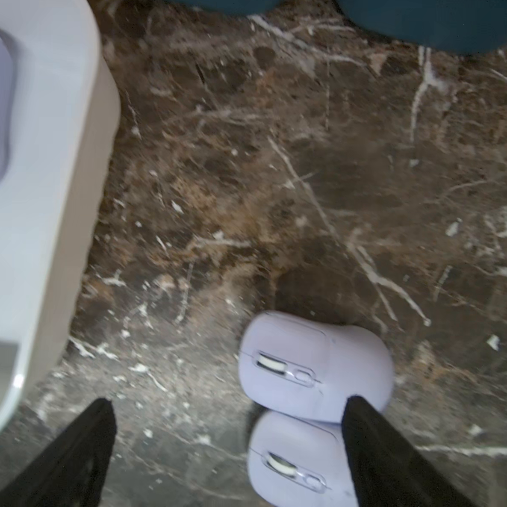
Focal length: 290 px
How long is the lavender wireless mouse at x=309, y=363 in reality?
10.0 centimeters.
